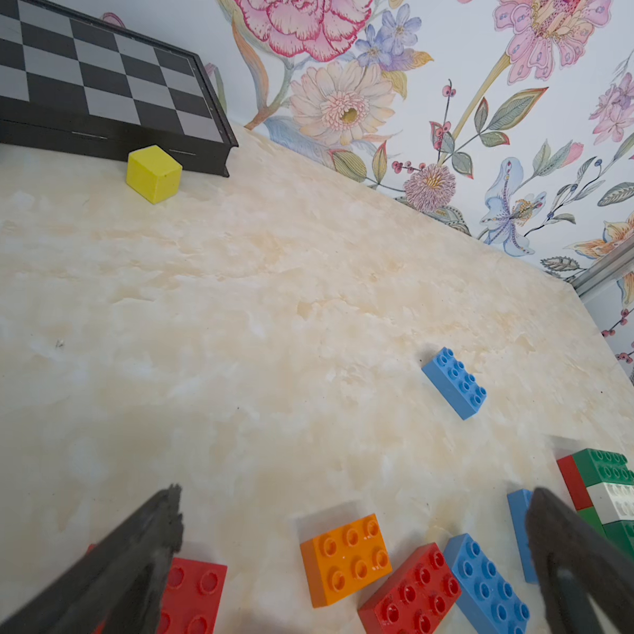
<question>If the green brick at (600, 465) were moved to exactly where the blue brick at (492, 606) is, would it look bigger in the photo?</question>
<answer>Yes</answer>
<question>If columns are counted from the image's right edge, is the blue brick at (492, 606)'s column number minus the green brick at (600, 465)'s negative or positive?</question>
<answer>Positive</answer>
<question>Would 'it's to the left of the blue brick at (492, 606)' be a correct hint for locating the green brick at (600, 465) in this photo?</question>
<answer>No</answer>
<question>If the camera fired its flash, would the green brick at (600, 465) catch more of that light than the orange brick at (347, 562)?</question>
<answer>No</answer>
